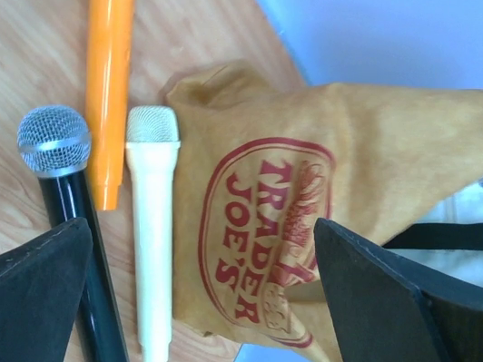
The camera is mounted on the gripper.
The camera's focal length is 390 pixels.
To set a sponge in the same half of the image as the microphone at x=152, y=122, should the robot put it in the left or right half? left
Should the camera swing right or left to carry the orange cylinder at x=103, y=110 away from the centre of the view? right
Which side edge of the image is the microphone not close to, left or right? right
